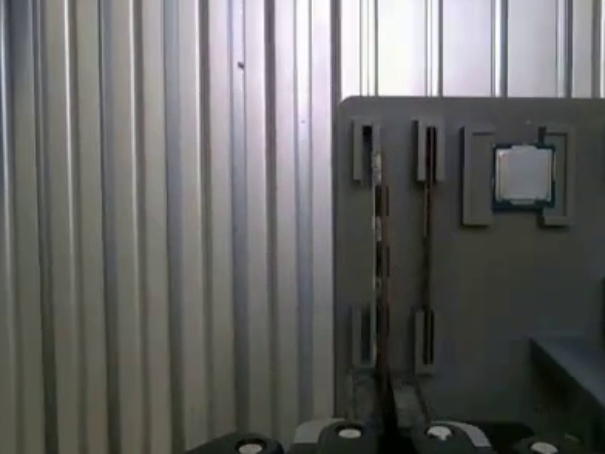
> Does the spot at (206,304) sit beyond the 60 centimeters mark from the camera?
No
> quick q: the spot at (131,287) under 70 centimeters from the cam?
Yes
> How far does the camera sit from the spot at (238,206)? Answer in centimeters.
Around 37.3 centimeters
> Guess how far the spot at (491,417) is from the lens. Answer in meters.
Around 0.367 meters
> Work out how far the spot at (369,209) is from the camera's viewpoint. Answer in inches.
Around 14.0 inches
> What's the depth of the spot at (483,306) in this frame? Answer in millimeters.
Around 362 millimeters
